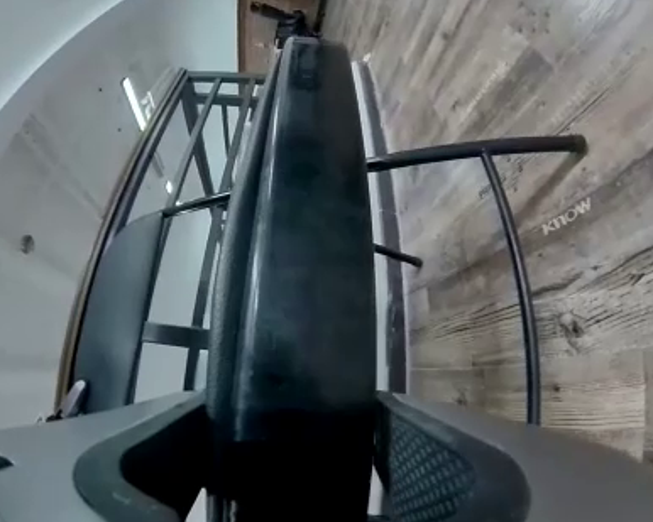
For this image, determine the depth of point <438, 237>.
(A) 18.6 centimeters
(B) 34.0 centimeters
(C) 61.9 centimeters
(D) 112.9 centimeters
C
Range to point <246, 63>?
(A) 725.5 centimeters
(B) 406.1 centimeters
B
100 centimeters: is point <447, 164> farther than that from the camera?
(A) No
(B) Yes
A
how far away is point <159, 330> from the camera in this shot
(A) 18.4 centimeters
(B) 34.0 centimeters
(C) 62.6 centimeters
C
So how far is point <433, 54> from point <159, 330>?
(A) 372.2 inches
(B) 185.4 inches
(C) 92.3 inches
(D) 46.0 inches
D
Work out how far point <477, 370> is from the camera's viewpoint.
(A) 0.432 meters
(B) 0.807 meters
A
